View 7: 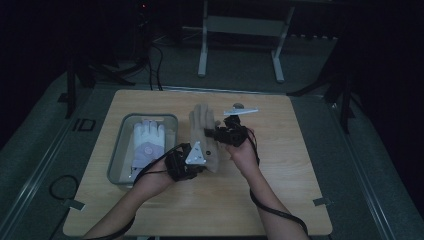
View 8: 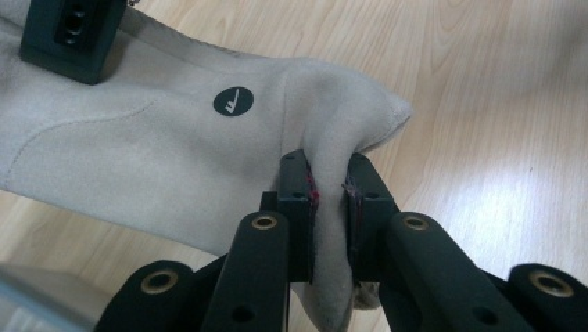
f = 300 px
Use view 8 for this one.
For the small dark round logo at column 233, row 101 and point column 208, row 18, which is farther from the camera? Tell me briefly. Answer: Point column 208, row 18 is more distant.
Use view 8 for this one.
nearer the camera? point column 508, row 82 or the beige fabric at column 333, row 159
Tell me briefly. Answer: Going with the beige fabric at column 333, row 159.
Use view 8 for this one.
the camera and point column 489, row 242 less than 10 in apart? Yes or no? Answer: yes
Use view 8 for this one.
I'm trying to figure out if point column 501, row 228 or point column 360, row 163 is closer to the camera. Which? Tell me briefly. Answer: Point column 360, row 163 is closer.
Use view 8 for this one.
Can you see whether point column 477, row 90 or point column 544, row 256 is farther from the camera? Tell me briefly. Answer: Point column 477, row 90 is the farther one.
